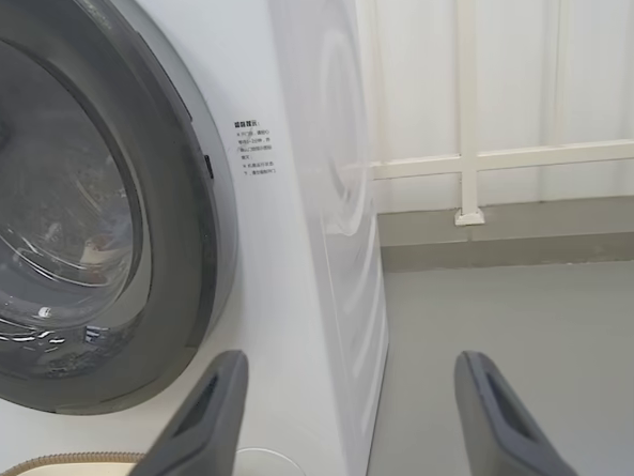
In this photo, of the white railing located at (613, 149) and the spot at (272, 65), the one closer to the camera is the spot at (272, 65).
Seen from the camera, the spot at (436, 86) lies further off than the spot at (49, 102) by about 0.668m.
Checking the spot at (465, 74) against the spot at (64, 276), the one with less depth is the spot at (64, 276).
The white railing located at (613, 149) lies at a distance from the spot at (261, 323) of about 0.963m.
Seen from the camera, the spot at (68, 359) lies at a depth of 0.530m.
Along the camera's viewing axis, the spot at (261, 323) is 0.503m out.
